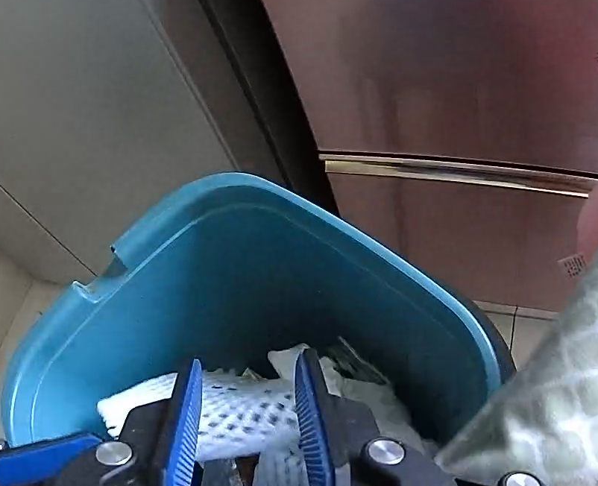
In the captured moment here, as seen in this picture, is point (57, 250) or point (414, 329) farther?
point (57, 250)

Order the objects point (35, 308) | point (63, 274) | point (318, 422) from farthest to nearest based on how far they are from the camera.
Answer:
point (35, 308) > point (63, 274) > point (318, 422)

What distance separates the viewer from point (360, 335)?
24.4 centimetres

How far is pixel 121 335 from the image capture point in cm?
23.5

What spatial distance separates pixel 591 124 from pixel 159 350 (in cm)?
43.6

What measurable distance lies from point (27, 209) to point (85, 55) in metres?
0.496

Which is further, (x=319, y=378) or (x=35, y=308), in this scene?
(x=35, y=308)

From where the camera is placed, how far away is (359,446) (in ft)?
0.279

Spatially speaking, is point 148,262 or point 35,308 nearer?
point 148,262

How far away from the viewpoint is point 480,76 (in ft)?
1.278

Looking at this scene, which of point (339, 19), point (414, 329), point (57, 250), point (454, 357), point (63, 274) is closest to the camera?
point (454, 357)

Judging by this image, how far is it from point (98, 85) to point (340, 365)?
356mm

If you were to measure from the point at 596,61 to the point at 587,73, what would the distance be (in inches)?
0.66

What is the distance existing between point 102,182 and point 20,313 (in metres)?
0.892

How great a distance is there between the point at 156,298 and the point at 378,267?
0.127m

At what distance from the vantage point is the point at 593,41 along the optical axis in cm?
30.7

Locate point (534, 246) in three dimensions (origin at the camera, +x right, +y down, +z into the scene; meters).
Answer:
(0.314, 0.003, 0.552)

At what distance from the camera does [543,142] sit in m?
0.425

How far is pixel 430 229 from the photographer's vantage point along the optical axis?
598 millimetres

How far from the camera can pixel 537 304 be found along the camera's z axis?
0.666 m

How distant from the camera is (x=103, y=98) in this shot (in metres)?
0.426

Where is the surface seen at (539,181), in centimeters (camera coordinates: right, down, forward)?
(27.7, -7.1, 47.1)

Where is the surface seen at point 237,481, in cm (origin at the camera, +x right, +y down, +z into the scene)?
(-3.2, 13.5, 23.2)
